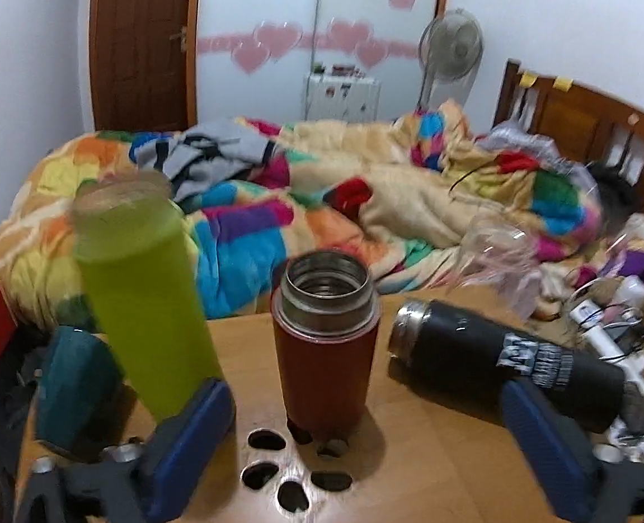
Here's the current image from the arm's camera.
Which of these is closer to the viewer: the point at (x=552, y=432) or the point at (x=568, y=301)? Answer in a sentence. Between the point at (x=552, y=432) and the point at (x=568, y=301), the lens is nearest to the point at (x=552, y=432).
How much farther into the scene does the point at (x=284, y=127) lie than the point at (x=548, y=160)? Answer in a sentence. The depth gap between the point at (x=548, y=160) and the farther point at (x=284, y=127) is 458 millimeters.
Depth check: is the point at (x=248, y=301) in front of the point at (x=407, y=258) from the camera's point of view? Yes
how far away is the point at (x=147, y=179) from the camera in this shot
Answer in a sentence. The point at (x=147, y=179) has a depth from the camera of 146 millimeters.
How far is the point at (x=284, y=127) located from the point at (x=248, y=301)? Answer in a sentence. The distance from the point at (x=284, y=127) to the point at (x=248, y=301) is 859 millimeters.
